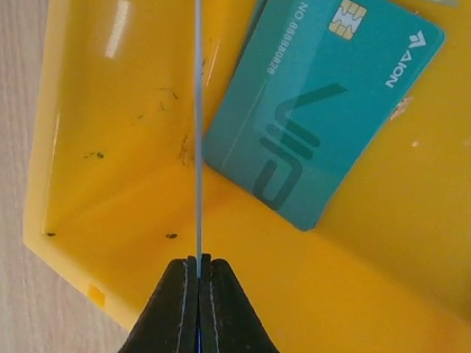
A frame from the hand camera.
**In the picture, is the yellow bin at column 419, row 292 further left or further right than the teal credit card?**
Right.

**With a forward move of 7.2 cm, do the fingertips end up short of where they'd be level with the yellow bin at column 419, row 292? Reply YES or NO.**
NO.

**Up or down in the image: which way must the yellow bin at column 419, row 292 move to reach the teal credit card?**
Up.

